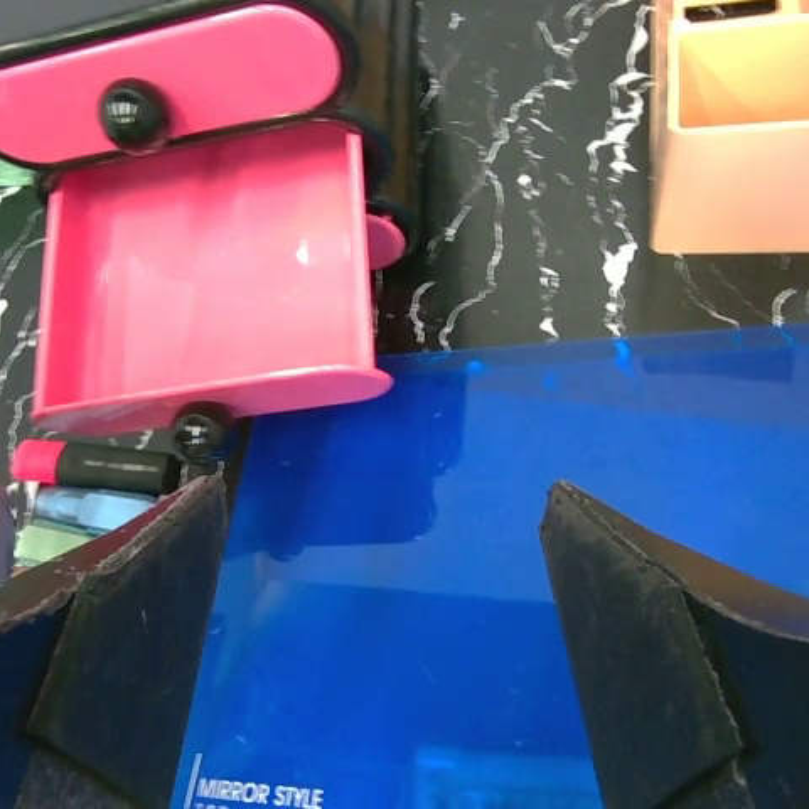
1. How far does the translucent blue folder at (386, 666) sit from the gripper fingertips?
About 0.164 m.
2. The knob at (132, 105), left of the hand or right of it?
Left.
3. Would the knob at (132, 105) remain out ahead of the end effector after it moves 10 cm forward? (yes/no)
Yes.
